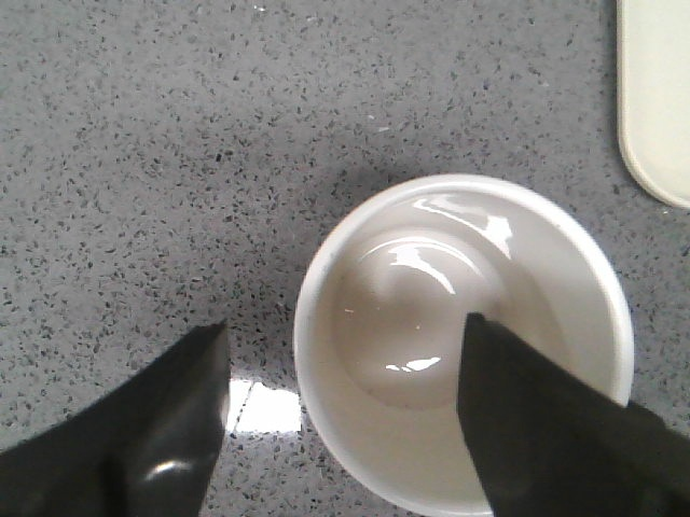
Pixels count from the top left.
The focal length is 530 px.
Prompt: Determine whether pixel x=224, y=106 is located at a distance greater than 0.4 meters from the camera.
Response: no

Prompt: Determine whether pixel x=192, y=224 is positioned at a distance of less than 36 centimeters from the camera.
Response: yes

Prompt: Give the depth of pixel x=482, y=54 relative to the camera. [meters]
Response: 0.251 meters

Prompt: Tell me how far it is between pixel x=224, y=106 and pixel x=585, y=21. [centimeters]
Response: 17.6 centimeters

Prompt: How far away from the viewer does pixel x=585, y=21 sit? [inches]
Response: 10.0 inches

